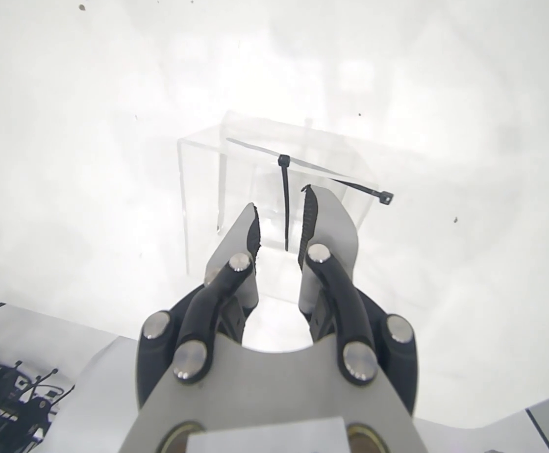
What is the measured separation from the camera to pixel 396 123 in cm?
10.8

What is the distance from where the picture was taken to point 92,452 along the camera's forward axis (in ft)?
1.302

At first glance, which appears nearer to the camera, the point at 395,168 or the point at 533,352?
the point at 395,168

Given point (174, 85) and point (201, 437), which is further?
point (174, 85)

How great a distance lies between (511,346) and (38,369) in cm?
406.7

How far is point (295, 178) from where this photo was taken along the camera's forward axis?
142mm

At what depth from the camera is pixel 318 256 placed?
0.283 ft

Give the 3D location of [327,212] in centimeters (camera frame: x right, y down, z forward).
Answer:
(2.5, -0.7, 10.2)

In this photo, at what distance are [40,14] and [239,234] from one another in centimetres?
15.7

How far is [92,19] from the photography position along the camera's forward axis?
11.0cm

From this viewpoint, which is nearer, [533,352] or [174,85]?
[174,85]

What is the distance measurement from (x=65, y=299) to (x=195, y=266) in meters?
0.224

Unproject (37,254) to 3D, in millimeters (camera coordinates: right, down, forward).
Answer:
(-260, 27, 271)

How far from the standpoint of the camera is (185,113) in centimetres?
13.2

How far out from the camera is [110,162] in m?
0.169

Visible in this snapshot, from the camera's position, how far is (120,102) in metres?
0.136

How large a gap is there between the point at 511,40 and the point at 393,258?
133mm
